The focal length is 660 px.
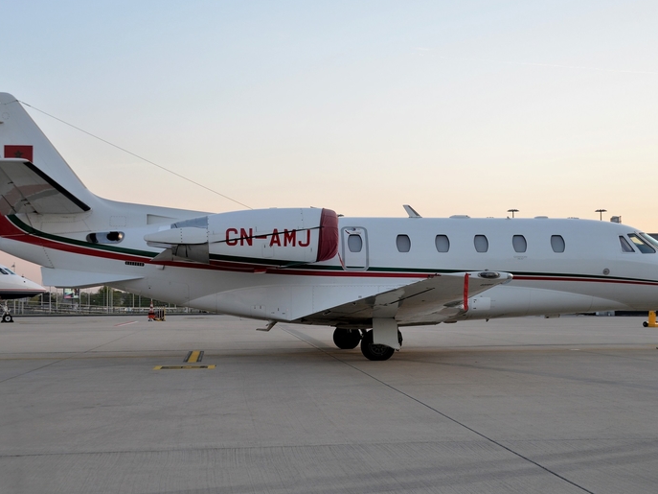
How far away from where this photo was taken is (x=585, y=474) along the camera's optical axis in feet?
17.0

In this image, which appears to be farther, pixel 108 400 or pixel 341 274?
pixel 341 274

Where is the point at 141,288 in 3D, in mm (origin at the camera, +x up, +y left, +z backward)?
(-858, 3893, -13901)

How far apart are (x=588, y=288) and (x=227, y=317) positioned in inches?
1321

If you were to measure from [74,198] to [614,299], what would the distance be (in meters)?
12.4

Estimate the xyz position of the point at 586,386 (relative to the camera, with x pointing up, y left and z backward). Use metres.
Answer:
(-2.12, -3.93, -9.98)

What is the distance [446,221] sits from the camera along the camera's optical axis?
15142 mm

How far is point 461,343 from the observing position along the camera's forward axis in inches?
726

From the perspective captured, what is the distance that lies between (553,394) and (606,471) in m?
4.04

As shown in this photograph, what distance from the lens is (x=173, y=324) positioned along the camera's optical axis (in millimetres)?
31736

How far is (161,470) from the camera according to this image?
5.46 metres

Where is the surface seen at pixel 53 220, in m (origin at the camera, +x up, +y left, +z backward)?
(0.54, 5.61, -13.70)

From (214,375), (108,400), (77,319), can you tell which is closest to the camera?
(108,400)

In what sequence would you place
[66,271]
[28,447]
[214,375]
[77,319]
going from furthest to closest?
[77,319]
[66,271]
[214,375]
[28,447]

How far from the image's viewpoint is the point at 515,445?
6169 mm

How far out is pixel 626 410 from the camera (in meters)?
7.93

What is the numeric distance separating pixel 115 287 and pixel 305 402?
6.64m

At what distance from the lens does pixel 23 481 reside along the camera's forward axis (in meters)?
5.18

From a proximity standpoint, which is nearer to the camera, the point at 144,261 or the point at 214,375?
the point at 214,375

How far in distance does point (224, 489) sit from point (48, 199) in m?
10.1

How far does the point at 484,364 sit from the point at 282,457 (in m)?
8.13

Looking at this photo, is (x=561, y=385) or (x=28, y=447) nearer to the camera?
(x=28, y=447)

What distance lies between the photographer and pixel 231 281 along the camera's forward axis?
542 inches
